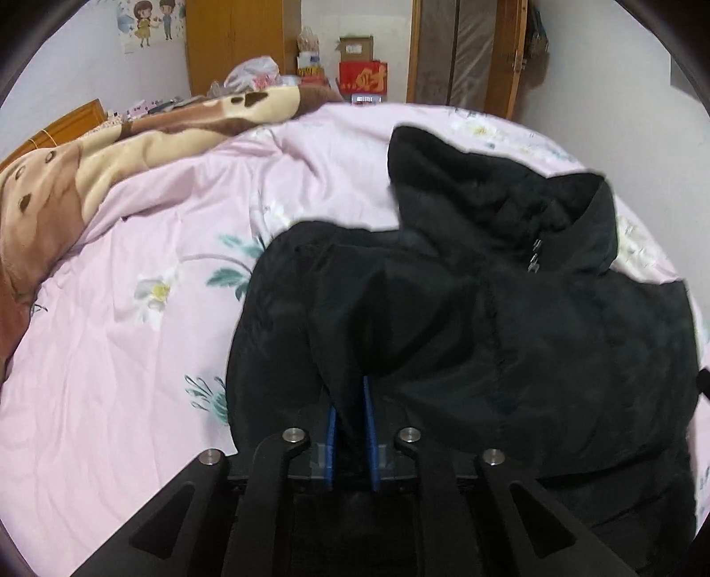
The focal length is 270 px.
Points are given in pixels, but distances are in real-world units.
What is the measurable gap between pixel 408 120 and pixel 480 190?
530 mm

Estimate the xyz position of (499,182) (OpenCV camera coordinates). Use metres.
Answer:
(0.182, -0.158, 0.275)

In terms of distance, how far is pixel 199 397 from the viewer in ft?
0.578

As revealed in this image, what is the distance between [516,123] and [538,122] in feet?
1.291

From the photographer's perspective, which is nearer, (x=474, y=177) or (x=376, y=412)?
(x=376, y=412)

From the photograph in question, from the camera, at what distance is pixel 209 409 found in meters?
0.175

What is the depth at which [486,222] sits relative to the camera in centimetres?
23.9

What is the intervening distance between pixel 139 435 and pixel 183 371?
0.261ft

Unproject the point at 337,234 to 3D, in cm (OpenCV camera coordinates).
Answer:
(-0.9, -4.9, 17.3)

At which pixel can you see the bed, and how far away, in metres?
(133,355), 0.205 metres

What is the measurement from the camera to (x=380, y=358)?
0.393ft

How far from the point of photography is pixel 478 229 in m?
0.244

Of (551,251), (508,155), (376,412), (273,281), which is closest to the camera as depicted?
(376,412)

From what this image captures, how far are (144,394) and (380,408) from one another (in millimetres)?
222

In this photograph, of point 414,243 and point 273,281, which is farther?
point 414,243

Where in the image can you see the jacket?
[510, 333]

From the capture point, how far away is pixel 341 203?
33.9cm

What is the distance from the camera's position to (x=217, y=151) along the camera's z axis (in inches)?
19.53

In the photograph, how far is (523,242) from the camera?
225mm
